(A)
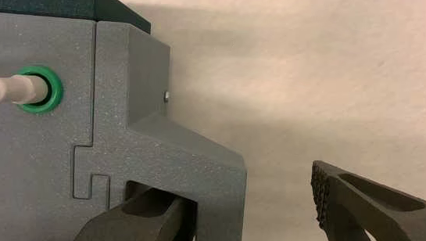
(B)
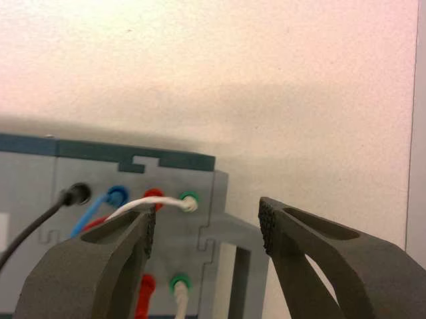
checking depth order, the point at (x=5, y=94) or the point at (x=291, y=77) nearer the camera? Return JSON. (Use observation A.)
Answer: {"value": "point at (x=5, y=94)"}
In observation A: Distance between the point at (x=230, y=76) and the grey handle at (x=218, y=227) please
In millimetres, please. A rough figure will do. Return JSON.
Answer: {"value_mm": 101}
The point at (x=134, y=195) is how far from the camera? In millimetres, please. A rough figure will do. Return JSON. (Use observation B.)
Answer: {"value_mm": 189}
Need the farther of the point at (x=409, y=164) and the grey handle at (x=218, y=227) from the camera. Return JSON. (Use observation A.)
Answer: {"value": "point at (x=409, y=164)"}
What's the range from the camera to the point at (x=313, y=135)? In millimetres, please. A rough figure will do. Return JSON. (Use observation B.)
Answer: {"value_mm": 290}
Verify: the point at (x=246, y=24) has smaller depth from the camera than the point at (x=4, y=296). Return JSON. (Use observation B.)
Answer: {"value": false}
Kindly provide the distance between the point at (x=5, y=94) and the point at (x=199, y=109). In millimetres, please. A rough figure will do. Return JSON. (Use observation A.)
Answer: {"value_mm": 110}
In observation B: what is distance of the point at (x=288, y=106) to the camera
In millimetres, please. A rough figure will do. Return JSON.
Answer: {"value_mm": 286}
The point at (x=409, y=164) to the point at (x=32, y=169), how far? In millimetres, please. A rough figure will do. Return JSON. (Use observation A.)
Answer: {"value_mm": 190}
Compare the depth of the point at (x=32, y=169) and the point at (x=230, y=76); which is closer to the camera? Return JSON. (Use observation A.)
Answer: {"value": "point at (x=32, y=169)"}
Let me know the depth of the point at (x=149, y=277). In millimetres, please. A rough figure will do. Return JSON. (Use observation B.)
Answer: {"value_mm": 190}
